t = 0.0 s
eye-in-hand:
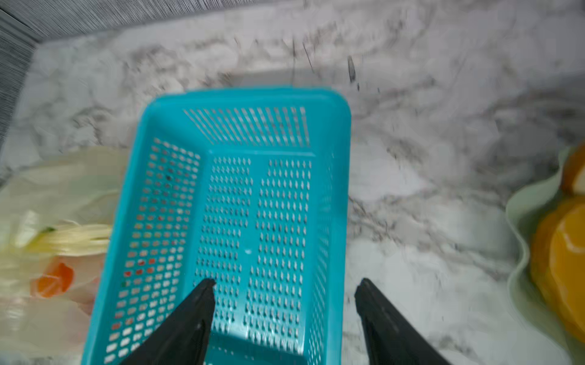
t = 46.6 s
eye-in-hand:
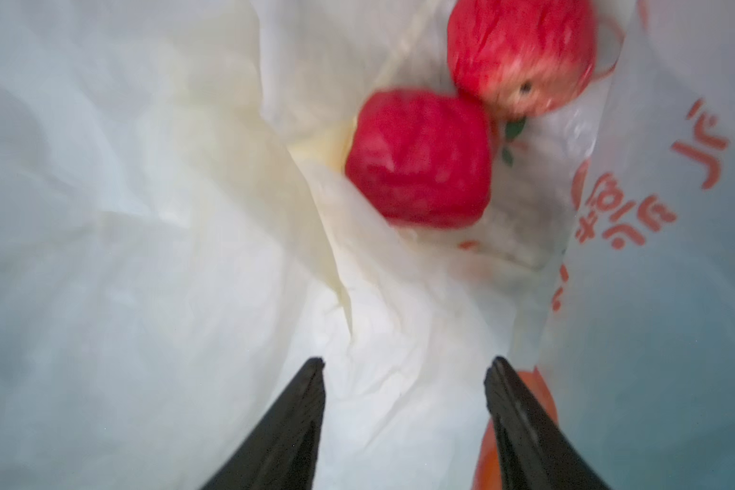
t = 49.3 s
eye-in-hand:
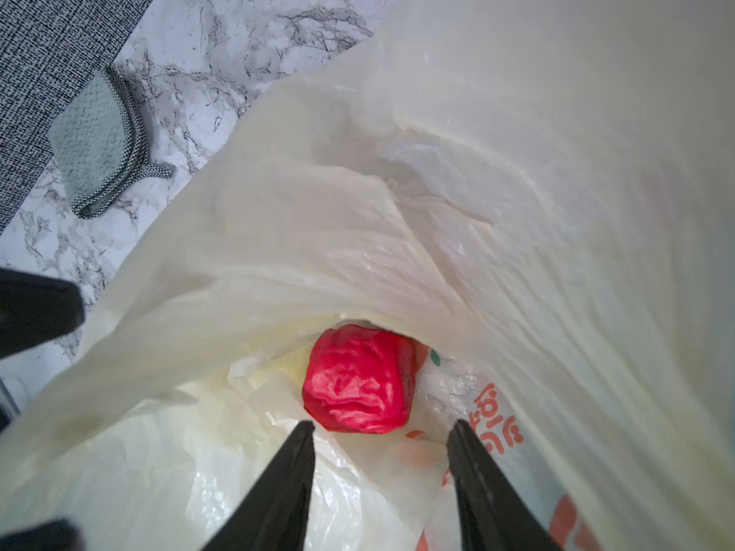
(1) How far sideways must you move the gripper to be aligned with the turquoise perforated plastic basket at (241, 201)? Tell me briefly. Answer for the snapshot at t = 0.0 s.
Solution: Approximately 2.8 inches to the left.
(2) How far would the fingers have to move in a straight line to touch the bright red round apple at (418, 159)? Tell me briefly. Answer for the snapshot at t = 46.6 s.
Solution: approx 3.1 inches
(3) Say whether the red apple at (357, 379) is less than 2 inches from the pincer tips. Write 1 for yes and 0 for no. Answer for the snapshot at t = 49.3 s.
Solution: 0
